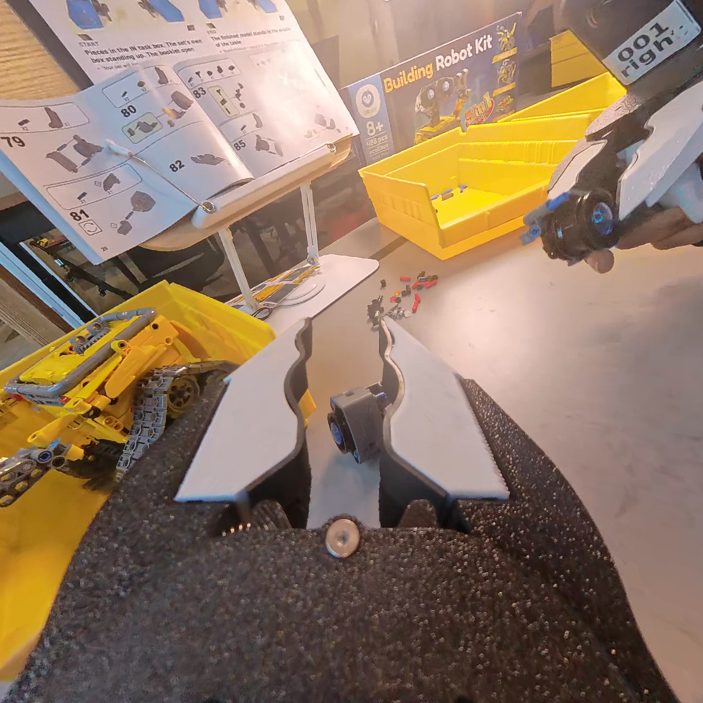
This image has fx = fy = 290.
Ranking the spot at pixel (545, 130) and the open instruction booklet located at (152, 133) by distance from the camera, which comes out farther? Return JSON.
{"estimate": "spot at pixel (545, 130)"}
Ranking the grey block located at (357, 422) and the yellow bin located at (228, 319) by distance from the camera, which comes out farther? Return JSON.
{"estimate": "yellow bin"}
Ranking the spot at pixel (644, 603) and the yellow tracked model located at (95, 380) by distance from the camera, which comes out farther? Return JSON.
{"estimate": "yellow tracked model located at (95, 380)"}
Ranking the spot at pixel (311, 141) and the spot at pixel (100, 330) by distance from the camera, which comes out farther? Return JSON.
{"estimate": "spot at pixel (311, 141)"}
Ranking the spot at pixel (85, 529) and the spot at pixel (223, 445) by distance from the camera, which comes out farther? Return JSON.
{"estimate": "spot at pixel (85, 529)"}
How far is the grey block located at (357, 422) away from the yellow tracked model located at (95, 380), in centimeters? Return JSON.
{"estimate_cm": 18.3}
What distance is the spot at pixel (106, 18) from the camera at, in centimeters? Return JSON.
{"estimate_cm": 27.6}
